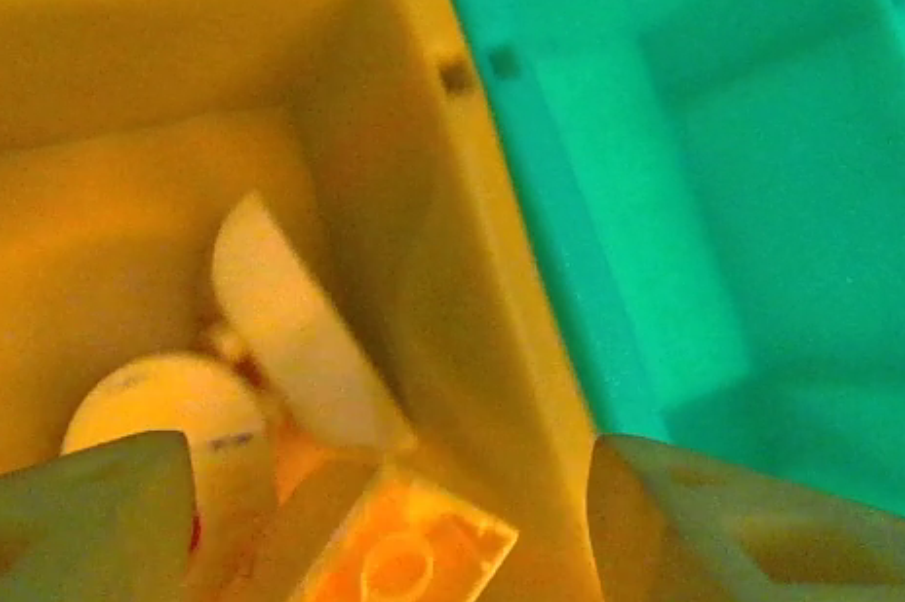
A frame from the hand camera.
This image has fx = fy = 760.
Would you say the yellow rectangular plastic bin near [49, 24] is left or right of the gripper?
Left.

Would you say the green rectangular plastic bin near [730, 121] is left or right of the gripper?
Right.

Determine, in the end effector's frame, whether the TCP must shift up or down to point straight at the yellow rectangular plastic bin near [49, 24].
Up.

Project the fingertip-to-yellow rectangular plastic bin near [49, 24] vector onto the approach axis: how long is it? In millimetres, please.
52 millimetres.

